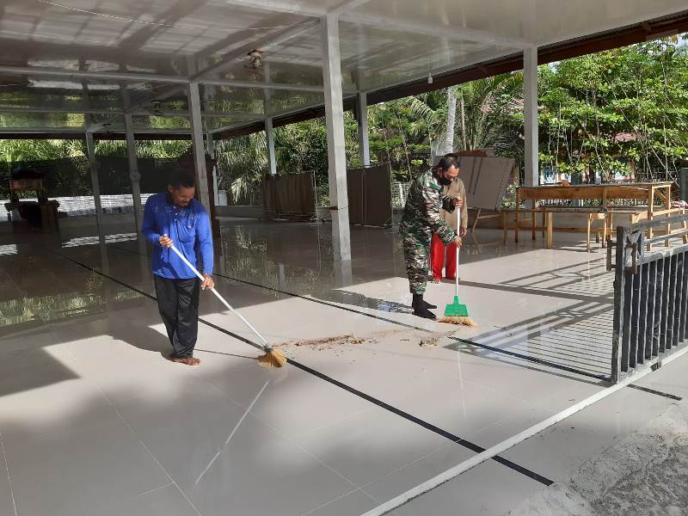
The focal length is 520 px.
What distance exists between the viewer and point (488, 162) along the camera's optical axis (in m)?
10.5

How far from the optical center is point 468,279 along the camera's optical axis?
6.56 m

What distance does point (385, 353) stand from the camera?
13.3ft

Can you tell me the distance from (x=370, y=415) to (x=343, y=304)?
2.72m

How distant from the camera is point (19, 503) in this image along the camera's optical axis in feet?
7.77

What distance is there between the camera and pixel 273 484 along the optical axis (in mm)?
2381

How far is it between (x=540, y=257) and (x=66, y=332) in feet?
20.9

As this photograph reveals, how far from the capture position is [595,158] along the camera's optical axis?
1465cm

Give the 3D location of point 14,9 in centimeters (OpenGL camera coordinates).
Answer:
(-434, 328, -689)

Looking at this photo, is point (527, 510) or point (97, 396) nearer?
point (527, 510)

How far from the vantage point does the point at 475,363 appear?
12.3ft

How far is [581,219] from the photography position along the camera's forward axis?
32.7 feet

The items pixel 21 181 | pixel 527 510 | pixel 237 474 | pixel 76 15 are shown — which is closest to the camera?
pixel 527 510

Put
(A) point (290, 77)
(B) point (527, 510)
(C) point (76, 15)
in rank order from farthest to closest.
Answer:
1. (A) point (290, 77)
2. (C) point (76, 15)
3. (B) point (527, 510)

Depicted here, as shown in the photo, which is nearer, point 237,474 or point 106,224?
point 237,474

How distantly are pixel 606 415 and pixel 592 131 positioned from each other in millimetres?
13750

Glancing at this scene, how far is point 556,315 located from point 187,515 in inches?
147

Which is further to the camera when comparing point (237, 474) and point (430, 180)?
point (430, 180)

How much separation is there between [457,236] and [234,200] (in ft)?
64.2

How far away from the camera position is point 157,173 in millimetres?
19953

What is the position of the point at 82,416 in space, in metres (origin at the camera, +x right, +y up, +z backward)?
(-1.62, -0.98, -3.24)

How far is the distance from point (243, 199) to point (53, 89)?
436 inches

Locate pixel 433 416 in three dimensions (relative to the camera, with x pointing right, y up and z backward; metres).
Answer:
(0.50, -0.89, -2.95)
